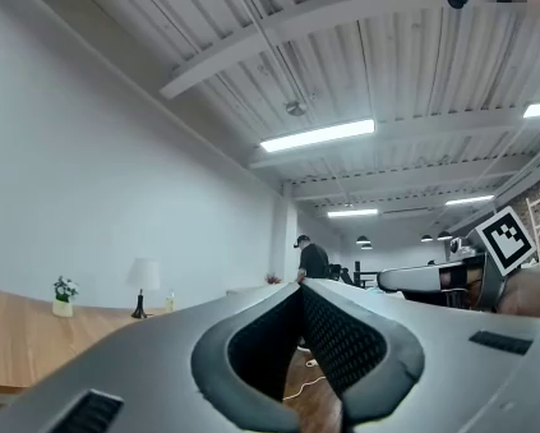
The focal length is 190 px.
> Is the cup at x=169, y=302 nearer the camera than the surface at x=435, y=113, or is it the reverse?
The cup at x=169, y=302, it seems.
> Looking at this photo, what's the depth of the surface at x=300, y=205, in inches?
Roughly 151.1 in from the viewpoint.
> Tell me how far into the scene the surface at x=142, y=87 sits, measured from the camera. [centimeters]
The depth is 124.6 cm.
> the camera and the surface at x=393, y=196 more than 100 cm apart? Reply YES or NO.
YES.
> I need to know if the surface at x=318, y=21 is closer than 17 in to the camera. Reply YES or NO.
NO.
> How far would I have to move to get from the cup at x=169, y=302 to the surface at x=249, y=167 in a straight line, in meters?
It comes to 1.980 m.
